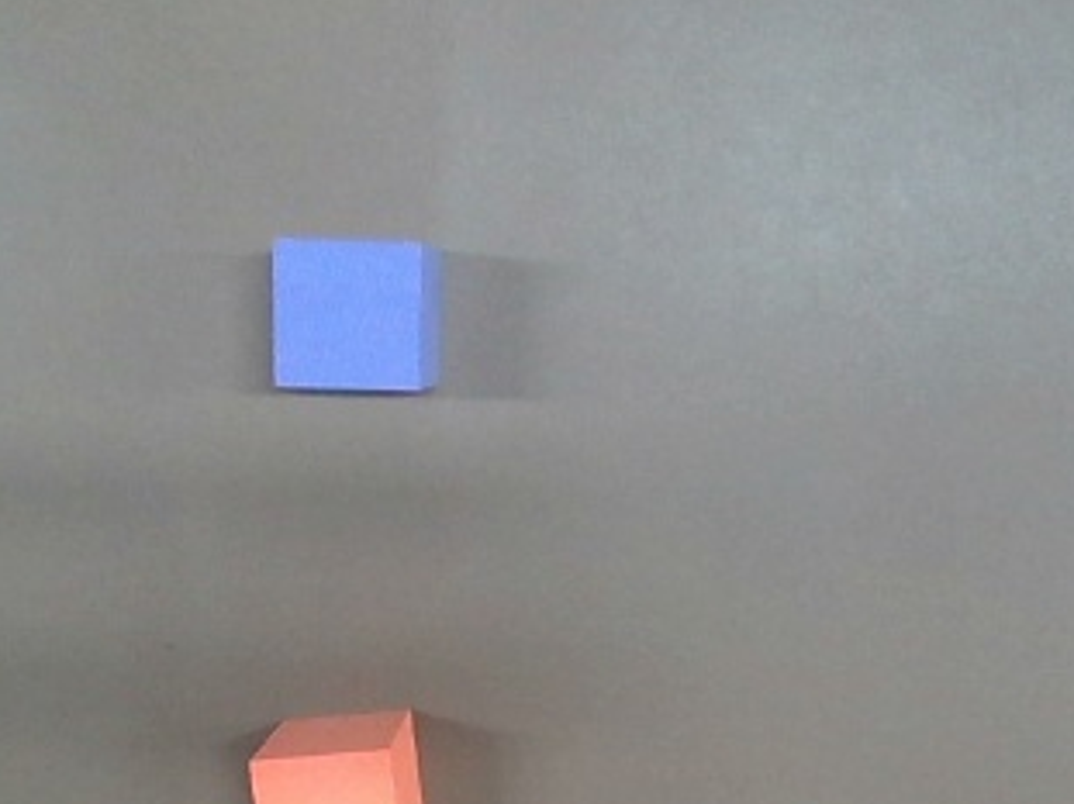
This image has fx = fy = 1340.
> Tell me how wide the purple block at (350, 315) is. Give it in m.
Probably around 0.068 m.
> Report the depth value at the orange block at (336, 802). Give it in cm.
About 57.8 cm.
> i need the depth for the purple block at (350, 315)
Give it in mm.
Approximately 540 mm.
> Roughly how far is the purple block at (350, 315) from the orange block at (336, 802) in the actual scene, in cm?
I'd say 20.9 cm.
